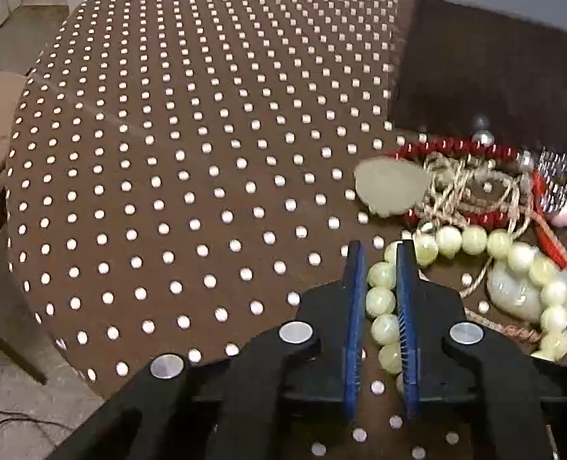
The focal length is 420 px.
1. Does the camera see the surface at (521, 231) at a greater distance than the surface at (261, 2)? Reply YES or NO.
NO.
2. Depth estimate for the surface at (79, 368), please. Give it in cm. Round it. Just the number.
11
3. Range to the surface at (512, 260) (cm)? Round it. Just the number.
13
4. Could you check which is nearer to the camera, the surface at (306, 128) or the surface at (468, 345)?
surface at (468, 345)
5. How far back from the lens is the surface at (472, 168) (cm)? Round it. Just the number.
16
